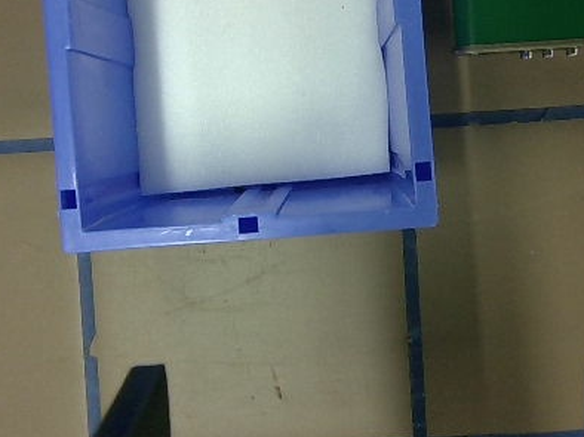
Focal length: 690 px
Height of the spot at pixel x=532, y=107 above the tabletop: 0.0 cm.
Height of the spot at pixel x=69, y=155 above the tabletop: 13.8 cm.
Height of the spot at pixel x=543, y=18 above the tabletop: 7.0 cm.
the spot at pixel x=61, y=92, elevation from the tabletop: 13.8 cm.
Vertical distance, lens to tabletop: 49.7 cm.
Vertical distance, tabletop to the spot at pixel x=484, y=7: 6.9 cm.
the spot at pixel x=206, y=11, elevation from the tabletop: 3.5 cm.
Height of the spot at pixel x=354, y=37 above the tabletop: 3.4 cm.
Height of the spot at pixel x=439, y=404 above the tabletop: 0.0 cm.
